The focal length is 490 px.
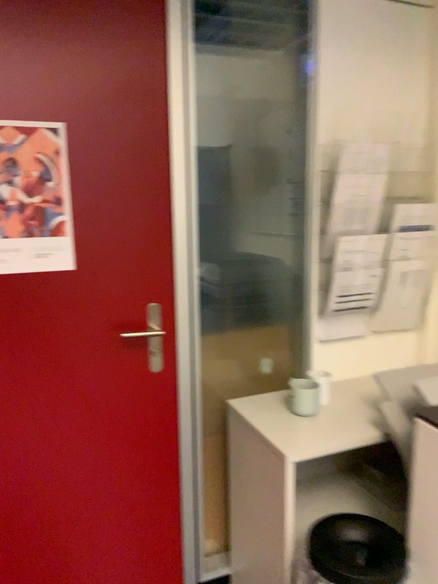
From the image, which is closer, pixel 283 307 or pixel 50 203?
pixel 50 203

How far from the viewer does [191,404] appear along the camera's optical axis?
1.72m

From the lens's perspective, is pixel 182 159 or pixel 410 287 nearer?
pixel 182 159

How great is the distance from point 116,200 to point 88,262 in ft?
0.68

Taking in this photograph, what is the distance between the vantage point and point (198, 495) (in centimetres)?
188

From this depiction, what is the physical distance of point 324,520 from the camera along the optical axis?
1355mm

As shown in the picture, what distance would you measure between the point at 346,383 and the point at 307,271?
1.45ft

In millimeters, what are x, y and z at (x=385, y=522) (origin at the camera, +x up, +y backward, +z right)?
(-774, -1594, 547)

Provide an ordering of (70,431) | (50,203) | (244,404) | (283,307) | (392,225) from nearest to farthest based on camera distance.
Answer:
1. (50,203)
2. (70,431)
3. (244,404)
4. (392,225)
5. (283,307)

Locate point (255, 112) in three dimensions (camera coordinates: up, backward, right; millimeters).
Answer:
(664, -1863, 143)

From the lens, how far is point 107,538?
5.39 feet

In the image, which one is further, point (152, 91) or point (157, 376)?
point (157, 376)

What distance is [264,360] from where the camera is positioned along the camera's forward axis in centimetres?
193

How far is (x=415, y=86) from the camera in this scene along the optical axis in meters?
1.86

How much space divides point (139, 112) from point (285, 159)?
0.59m

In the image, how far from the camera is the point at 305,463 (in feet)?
6.05

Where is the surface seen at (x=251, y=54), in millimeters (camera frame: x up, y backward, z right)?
(976, -2064, 139)

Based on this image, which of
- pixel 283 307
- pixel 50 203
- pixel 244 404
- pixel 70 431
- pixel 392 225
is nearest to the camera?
pixel 50 203

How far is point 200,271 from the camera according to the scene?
179 centimetres

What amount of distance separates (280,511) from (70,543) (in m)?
0.72

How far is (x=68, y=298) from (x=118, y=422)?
0.44 m

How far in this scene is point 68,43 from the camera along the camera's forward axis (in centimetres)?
138

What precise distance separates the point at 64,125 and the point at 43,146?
8cm
